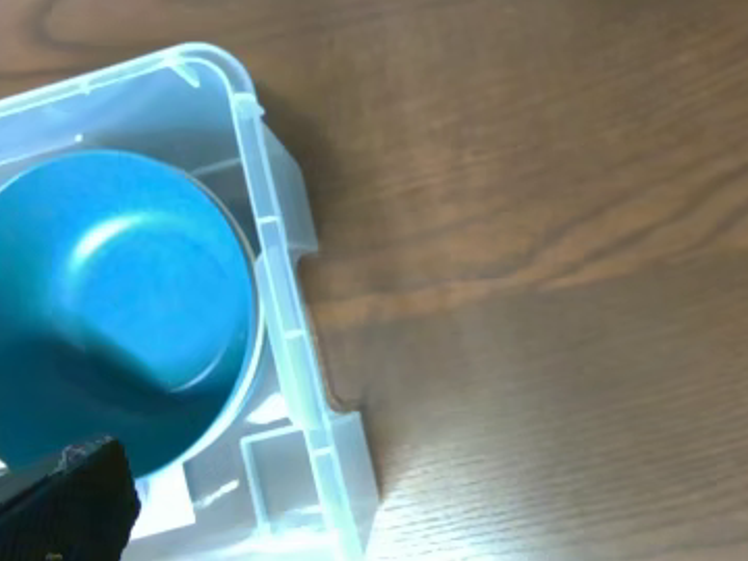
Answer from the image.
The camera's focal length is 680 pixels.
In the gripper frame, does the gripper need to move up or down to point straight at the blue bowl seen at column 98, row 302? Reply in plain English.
In the end effector's frame, pointing straight at the blue bowl seen at column 98, row 302 requires the gripper to move down.
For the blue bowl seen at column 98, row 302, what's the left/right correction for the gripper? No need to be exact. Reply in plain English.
The off-center distance of the blue bowl seen at column 98, row 302 from the gripper centerline is 21 centimeters left.
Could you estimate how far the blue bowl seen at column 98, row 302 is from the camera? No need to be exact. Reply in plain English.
From the viewpoint of this photo, the blue bowl seen at column 98, row 302 is 40 centimeters away.
